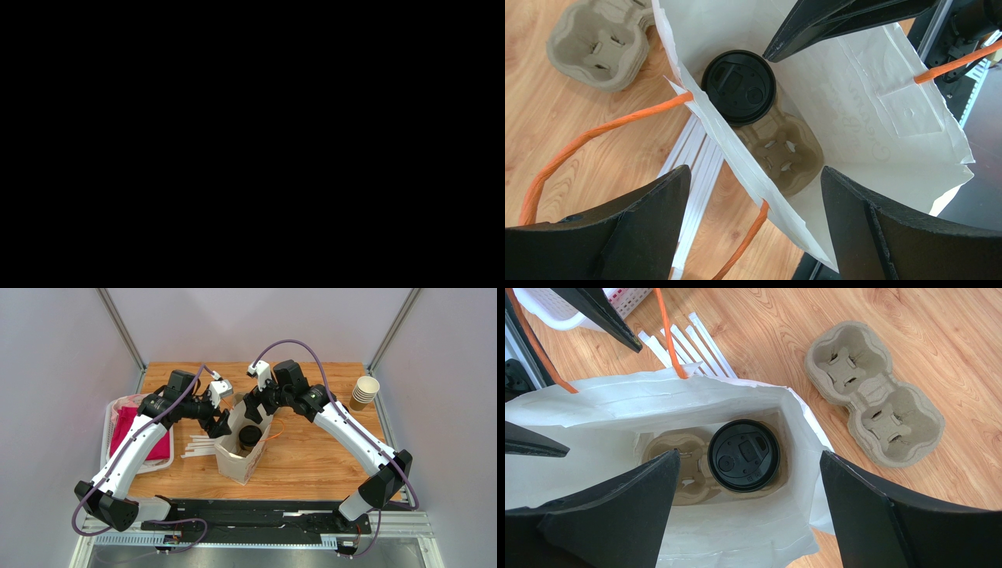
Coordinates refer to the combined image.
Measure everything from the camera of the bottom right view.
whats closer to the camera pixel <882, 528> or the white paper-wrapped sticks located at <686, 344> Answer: pixel <882, 528>
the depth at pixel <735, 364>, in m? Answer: about 0.431m
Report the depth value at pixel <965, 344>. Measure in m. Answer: about 0.403m
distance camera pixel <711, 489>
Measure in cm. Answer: about 37.6cm
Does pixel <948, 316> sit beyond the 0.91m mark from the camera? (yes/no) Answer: no
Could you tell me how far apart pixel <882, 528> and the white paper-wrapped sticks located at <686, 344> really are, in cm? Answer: about 42.7cm
